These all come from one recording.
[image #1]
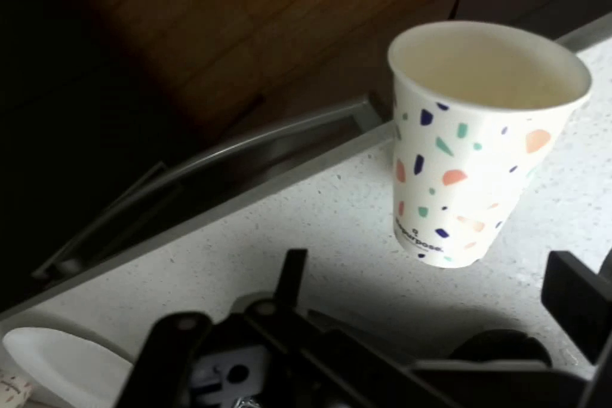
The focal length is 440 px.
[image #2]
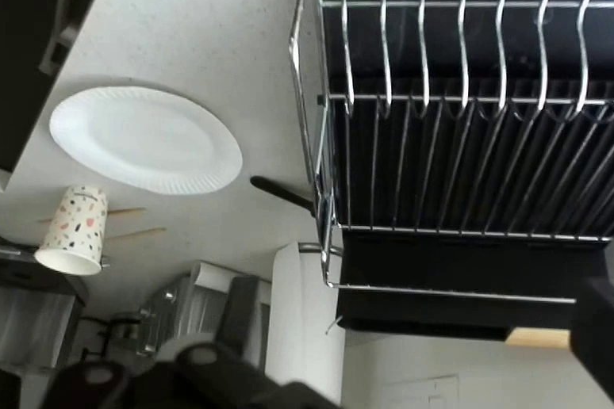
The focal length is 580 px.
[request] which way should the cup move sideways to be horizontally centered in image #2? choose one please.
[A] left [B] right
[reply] B
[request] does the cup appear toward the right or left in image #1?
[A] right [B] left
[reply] A
